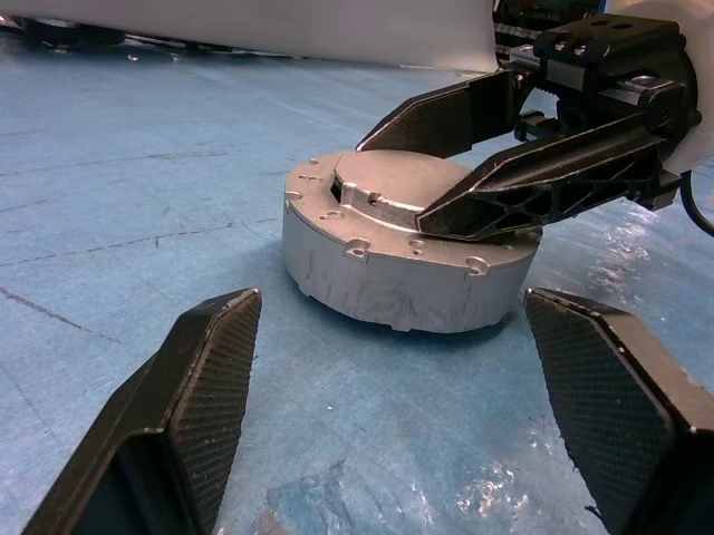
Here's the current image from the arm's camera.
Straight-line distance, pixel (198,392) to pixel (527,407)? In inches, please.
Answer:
3.9 in
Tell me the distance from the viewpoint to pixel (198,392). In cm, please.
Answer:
6.9 cm
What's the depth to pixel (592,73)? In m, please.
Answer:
0.141 m
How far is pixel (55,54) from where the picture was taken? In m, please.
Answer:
0.426 m
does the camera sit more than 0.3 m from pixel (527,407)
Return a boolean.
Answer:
false
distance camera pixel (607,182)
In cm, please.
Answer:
12.9 cm
